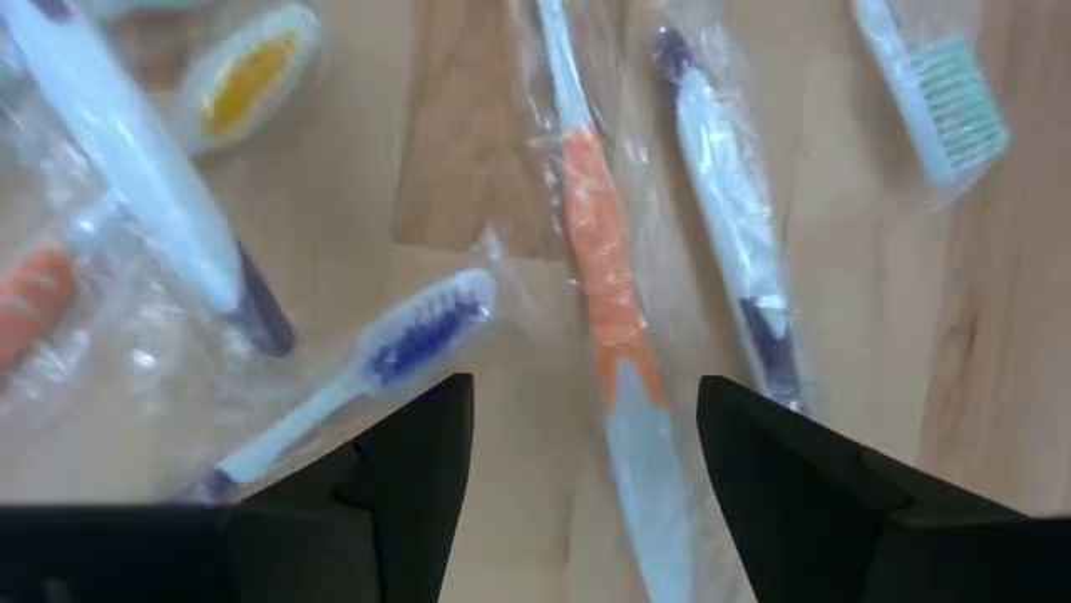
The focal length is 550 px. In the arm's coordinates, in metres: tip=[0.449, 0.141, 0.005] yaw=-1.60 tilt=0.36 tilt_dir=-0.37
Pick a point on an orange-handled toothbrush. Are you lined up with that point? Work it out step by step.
Orange-handled toothbrush: at (606, 304)
Going straight down, the gripper lands at: (574, 384)
Error right in the picture ≈ 0.006 m
Error up in the picture ≈ 0.018 m
Picture right, in the arm's axes = (cos(yaw), sin(yaw)) = (cos(-1.60), sin(-1.60)) = (-0.029, -1.000)
Picture up, in the arm's axes = (-sin(yaw), cos(yaw)) = (1.000, -0.029)
Move = error right * picture right + error up * picture up = 0.006 * (-0.029, -1.000) + 0.018 * (1.000, -0.029) = (0.018, -0.007) m
Target = tip + move = (0.449, 0.141) + (0.018, -0.007) = (0.467, 0.134) m
Distance to move = sqrt(0.018^2 + (-0.007)^2) = 0.019 m
Lined up (within 0.02 m)? 0.019 < 0.02, so yes
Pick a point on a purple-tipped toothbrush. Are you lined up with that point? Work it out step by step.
Purple-tipped toothbrush: at (733, 237)
Going straight down, the gripper lands at: (574, 384)
Error right in the picture ≈ 0.037 m
Error up in the picture ≈ 0.034 m
Picture right, in the arm's axes = (cos(yaw), sin(yaw)) = (cos(-1.60), sin(-1.60)) = (-0.029, -1.000)
Picture up, in the arm's axes = (-sin(yaw), cos(yaw)) = (1.000, -0.029)
Move = error right * picture right + error up * picture up = 0.037 * (-0.029, -1.000) + 0.034 * (1.000, -0.029) = (0.033, -0.038) m
Target = tip + move = (0.449, 0.141) + (0.033, -0.038) = (0.482, 0.103) m
Distance to move = sqrt(0.033^2 + (-0.038)^2) = 0.050 m
Lined up (within 0.02 m)? 0.050 >= 0.02, so no
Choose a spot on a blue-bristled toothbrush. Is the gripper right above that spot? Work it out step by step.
Blue-bristled toothbrush: at (394, 364)
Going straight down, the gripper lands at: (574, 384)
Error right in the picture ≈ -0.039 m
Error up in the picture ≈ 0.006 m
Picture right, in the arm's axes = (cos(yaw), sin(yaw)) = (cos(-1.60), sin(-1.60)) = (-0.029, -1.000)
Picture up, in the arm's axes = (-sin(yaw), cos(yaw)) = (1.000, -0.029)
Move = error right * picture right + error up * picture up = -0.039 * (-0.029, -1.000) + 0.006 * (1.000, -0.029) = (0.007, 0.039) m
Target = tip + move = (0.449, 0.141) + (0.007, 0.039) = (0.456, 0.180) m
Distance to move = sqrt(0.007^2 + 0.039^2) = 0.040 m
Lined up (within 0.02 m)? 0.040 >= 0.02, so no
